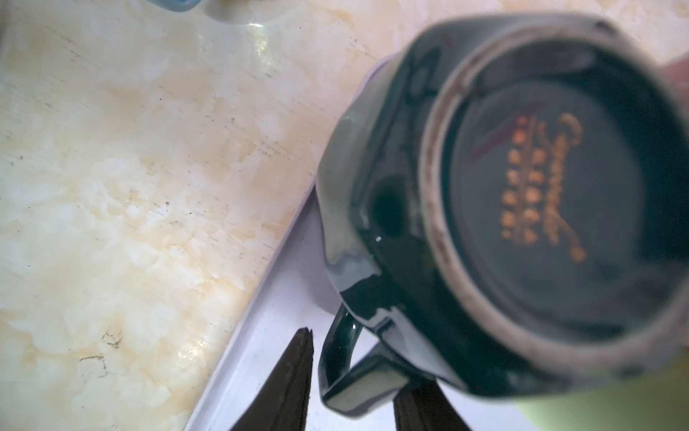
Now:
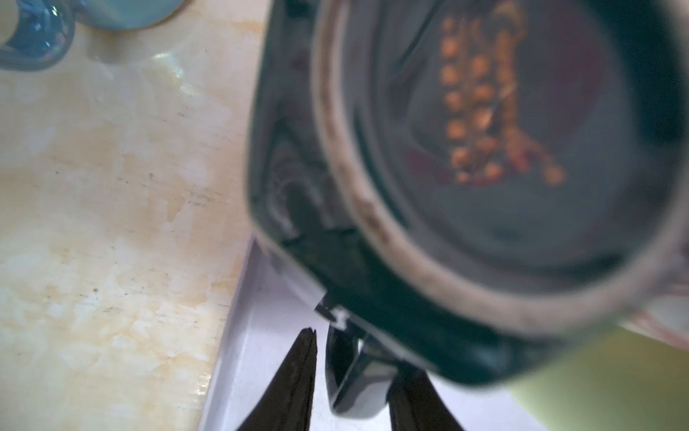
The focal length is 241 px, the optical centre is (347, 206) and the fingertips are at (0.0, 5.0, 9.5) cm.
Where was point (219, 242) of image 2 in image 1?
[275, 190]
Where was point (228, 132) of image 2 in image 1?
[303, 99]
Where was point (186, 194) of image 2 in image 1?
[258, 142]
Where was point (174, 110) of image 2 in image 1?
[264, 70]
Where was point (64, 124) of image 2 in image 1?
[175, 61]
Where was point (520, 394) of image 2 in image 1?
[529, 410]
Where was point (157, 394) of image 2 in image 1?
[196, 307]
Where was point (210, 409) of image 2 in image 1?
[237, 338]
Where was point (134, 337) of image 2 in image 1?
[189, 252]
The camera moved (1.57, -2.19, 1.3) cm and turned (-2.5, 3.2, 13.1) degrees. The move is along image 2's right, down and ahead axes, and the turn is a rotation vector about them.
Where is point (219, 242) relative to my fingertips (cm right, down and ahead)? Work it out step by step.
Same point in image 1: (275, 190)
Lens distortion: small
Without the rotation = (275, 190) rotated by (2.5, -3.2, -13.1) degrees = (257, 198)
Disparity in y = 198 − 242 = -44 px
Pixels from centre = 198 − 206 = -8 px
Depth = (focal length × move down − pixels from centre × move ahead) ÷ disparity = (241 × (-2.19) − (-8) × 1.3) ÷ (-44) = (-527.79 − (-10.4)) ÷ (-44) = -517.39 ÷ (-44) = 11.8 cm
Right of the camera = (x − centre x) × depth ÷ focal length = (219 − 347) × 11.8 ÷ 241 = -6.3 cm
Down from the camera = (y − centre y) × depth ÷ focal length = (242 − 206) × 11.8 ÷ 241 = 1.8 cm
From the fingertips = (right, down, depth) − fingertips = (-6.3, 1.8, 11.8) − (0.0, 5.0, 9.5) = (-6.3, -3.2, 2.3) cm
Between the fingers? no
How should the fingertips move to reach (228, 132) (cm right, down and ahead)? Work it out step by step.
Same point in image 1: (303, 99)
Lens distortion: small
Without the rotation = (303, 99) rotated by (2.5, -3.2, -13.1) degrees = (263, 99)
Disparity in x = 263 − 228 = 35 px
Pixels from centre = 263 − 347 = -84 px
Depth = (focal length × move right − pixels from centre × move ahead) ÷ disparity = (241 × 1.57 − (-84) × 1.3) ÷ 35 = (378.37 − (-109.2)) ÷ 35 = 487.57 ÷ 35 = 13.9 cm
Right of the camera ≈ -6.9 cm
Down from the camera ≈ -4.0 cm
From the fingertips = (right, down, depth) − fingertips = (-6.9, -4.0, 13.9) − (0.0, 5.0, 9.5) = (-6.9, -9.0, 4.4) cm
Between the fingers? no
